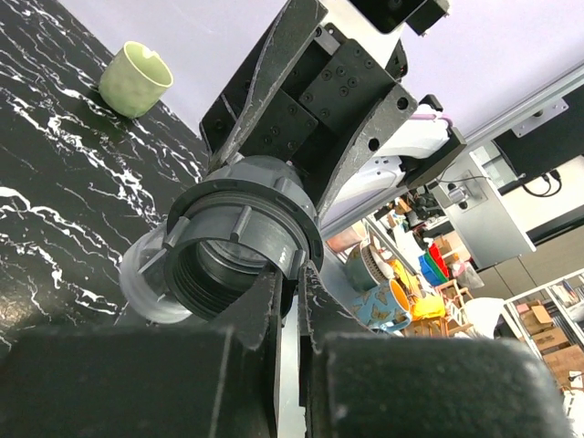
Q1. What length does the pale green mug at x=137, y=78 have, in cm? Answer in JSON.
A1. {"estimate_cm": 12.0}

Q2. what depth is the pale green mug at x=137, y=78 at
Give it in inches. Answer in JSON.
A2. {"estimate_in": 21.0}

